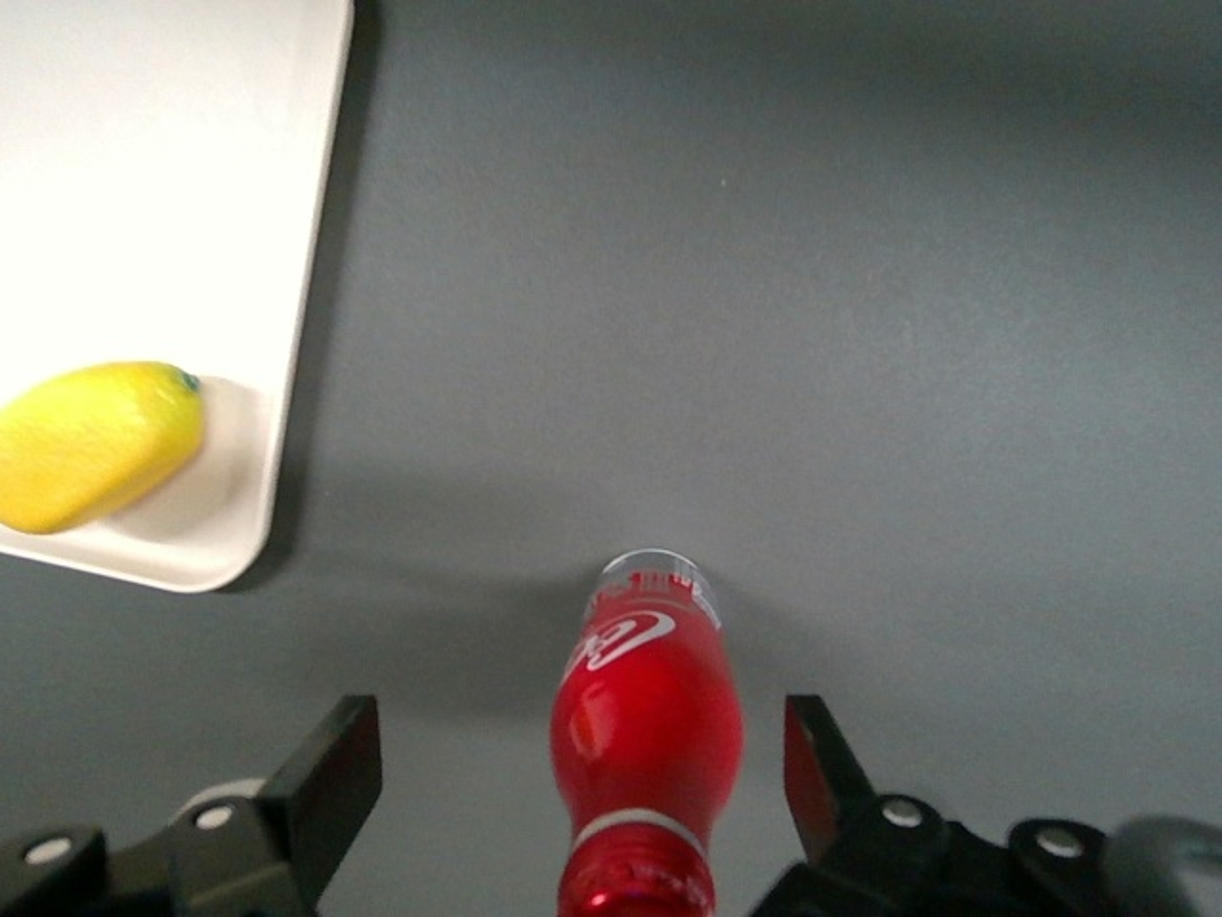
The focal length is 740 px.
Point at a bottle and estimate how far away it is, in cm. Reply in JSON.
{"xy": [648, 736], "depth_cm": 16.1}
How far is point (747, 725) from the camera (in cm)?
30.5
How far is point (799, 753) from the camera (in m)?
0.121
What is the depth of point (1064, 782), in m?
0.302
